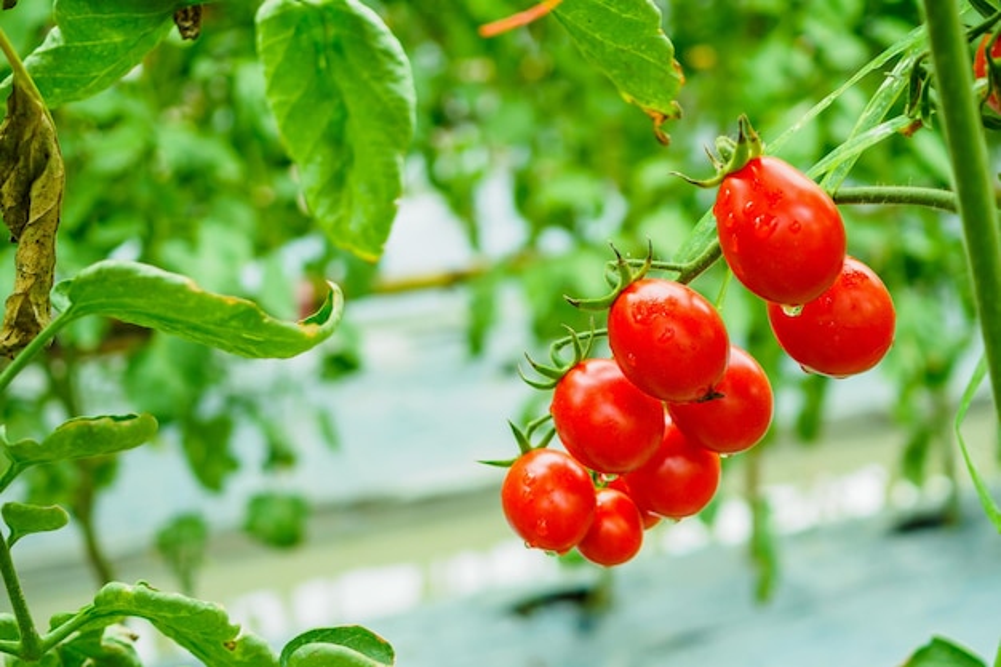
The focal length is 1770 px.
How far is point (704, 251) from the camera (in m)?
0.47
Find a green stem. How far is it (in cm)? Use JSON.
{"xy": [897, 197], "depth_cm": 43.1}
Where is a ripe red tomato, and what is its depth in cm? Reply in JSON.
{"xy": [779, 231], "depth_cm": 42.7}
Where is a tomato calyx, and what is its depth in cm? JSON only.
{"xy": [729, 154], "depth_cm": 45.1}
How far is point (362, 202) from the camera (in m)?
0.40
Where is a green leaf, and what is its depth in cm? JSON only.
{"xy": [191, 309], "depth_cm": 41.2}
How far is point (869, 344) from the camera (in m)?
0.46
